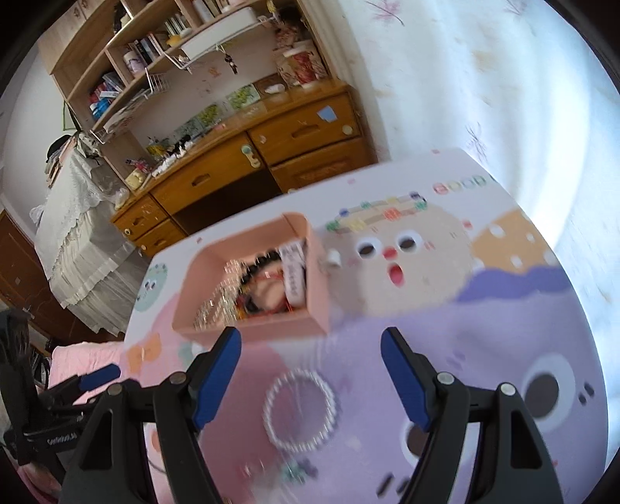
Question: Not the pixel distance, the real one: how far is the pink rectangular box at pixel column 248, row 330 from pixel column 346, row 341? Tell me briefly.
Answer: Roughly 8.9 cm in a straight line.

Question: closest to cam between pixel column 268, row 65 and the pink rectangular box at pixel column 248, row 330? Tell me briefly.
Answer: The pink rectangular box at pixel column 248, row 330 is nearer the lens.

Question: Distance of pixel column 159, row 115 from camera < 200 cm? Write 1 for yes and 0 for no.
Answer: 1

Question: Pick the nearer of pixel column 334, row 167 and pixel column 208, row 249. Tell me briefly.
Answer: Looks like pixel column 208, row 249.

Question: Can you see whether pixel column 346, row 341 or pixel column 416, row 83 is farther from the camera? Tell me briefly.
Answer: Pixel column 416, row 83 is the farther one.

